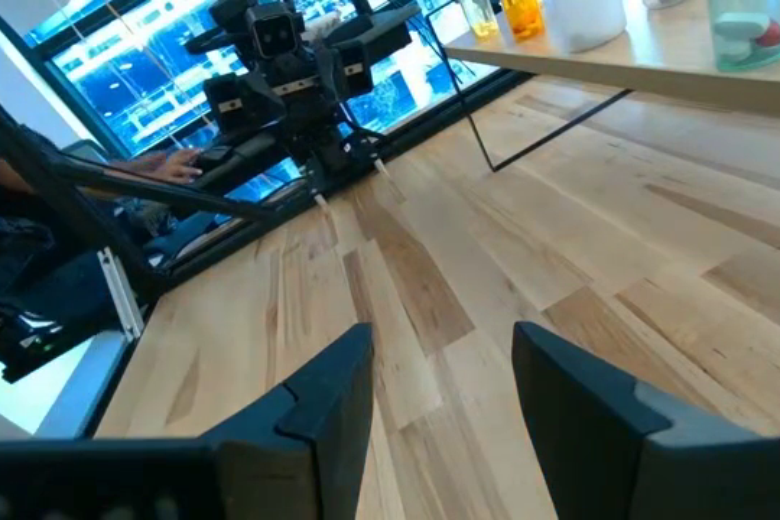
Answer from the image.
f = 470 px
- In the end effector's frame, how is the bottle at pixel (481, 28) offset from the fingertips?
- Right: 0.053 metres / up: 0.103 metres / forward: 0.350 metres
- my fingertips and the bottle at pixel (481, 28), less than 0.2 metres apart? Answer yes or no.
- No
